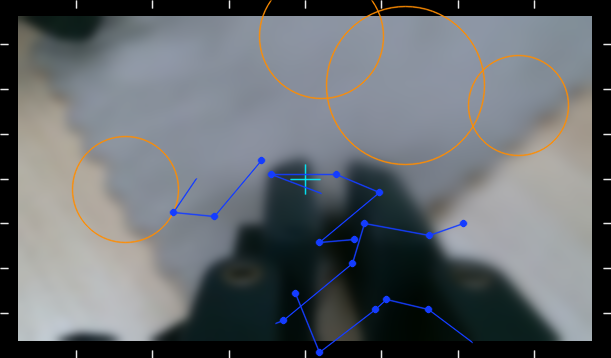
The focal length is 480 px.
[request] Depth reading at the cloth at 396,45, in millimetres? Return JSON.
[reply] {"result_mm": 147}
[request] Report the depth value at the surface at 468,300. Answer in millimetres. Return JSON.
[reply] {"result_mm": 64}
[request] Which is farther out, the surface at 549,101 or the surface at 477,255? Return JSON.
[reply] {"result": "surface at 549,101"}
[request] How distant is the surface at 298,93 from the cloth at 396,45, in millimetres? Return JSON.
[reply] {"result_mm": 35}
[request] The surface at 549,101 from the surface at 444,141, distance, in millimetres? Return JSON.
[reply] {"result_mm": 33}
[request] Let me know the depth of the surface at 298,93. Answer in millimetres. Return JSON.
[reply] {"result_mm": 139}
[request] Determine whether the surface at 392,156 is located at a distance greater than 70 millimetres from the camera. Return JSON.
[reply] {"result": true}
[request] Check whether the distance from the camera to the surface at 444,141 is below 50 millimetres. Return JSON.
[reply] {"result": false}
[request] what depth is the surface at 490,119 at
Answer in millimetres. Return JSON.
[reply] {"result_mm": 132}
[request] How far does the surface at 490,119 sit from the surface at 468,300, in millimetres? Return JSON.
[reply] {"result_mm": 80}
